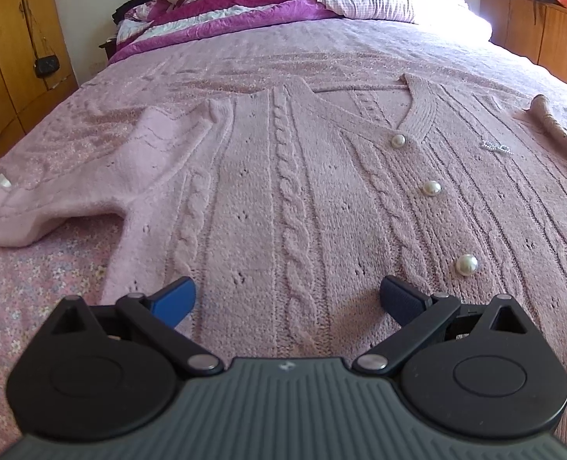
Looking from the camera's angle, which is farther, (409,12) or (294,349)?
(409,12)

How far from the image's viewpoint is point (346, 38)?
0.67 m

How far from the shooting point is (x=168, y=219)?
8.06 inches

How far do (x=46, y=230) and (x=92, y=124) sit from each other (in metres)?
0.32

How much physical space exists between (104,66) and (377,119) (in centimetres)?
262.4

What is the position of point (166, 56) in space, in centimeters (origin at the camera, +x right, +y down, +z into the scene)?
(-41.1, -58.9, 80.8)

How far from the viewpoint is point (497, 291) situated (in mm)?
139

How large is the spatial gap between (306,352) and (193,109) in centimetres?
31.3

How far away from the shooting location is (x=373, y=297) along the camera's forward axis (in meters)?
0.15

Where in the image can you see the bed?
(323,50)

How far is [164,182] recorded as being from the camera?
234 millimetres

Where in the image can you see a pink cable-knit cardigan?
(291, 186)

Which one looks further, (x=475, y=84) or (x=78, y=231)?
(x=475, y=84)

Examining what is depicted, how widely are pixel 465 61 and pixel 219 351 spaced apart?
0.78 meters

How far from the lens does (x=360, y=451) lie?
0.04 meters

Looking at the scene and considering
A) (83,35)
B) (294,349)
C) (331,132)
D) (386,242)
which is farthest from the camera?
(83,35)

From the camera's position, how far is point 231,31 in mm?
985

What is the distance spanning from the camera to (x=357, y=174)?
0.23 metres

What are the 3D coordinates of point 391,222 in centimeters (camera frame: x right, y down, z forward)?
(7.3, -0.5, 18.7)
